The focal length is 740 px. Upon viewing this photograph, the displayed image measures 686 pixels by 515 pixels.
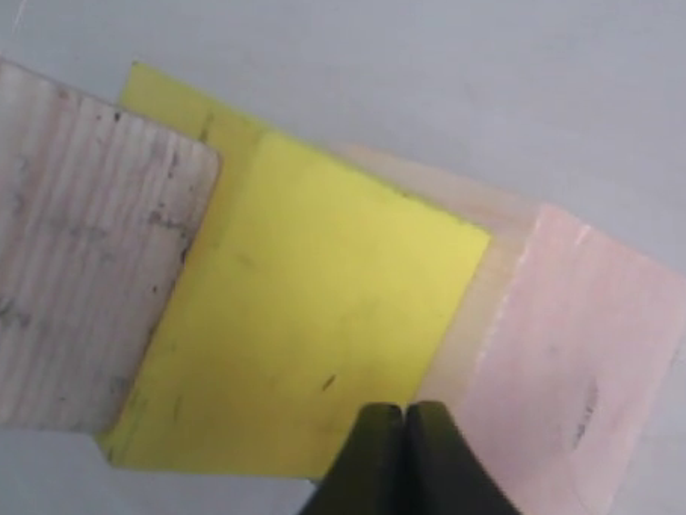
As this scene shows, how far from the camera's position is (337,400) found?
0.140 m

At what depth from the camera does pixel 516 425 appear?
0.160 m

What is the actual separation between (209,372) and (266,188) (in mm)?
31

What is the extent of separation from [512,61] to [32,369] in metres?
0.212

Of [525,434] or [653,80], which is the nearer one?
[525,434]

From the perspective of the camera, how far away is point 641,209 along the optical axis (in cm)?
22.0

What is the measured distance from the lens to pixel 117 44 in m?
0.538

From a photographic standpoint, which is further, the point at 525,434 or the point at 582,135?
the point at 582,135

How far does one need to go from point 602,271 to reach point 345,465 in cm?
9.5

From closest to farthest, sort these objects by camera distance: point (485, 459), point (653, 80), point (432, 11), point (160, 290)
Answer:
point (160, 290), point (485, 459), point (653, 80), point (432, 11)

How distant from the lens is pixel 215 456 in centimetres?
12.6

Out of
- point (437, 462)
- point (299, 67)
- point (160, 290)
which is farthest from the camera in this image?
point (299, 67)

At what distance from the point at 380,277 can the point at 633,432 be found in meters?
0.104

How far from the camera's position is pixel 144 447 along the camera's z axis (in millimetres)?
118

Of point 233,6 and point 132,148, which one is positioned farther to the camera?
point 233,6

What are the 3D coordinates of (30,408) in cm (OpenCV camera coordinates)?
(-4.4, 2.2, 11.1)

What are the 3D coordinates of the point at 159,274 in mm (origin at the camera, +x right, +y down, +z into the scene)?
(-28, 3, 119)

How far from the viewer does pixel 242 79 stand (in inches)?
15.98

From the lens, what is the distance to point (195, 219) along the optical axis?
11.9 cm

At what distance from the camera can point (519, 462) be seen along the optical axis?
0.164 m

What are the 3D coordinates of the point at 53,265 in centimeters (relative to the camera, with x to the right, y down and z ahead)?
(-4.1, 0.1, 10.9)

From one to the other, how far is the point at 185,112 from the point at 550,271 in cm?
7.9

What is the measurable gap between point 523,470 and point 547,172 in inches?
4.55
